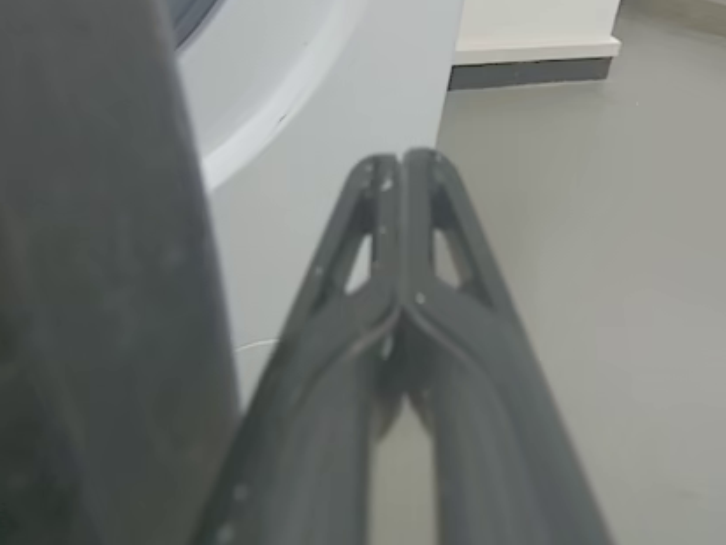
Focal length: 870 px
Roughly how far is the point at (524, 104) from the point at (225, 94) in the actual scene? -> 83.5 cm
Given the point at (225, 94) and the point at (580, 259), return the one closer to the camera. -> The point at (225, 94)
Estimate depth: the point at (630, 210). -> 108.0 cm
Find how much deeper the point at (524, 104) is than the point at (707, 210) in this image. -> 17.2 cm
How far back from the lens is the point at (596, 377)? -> 85.1 cm
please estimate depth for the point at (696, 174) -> 116.8 cm
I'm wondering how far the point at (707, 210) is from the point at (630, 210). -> 11.3 cm
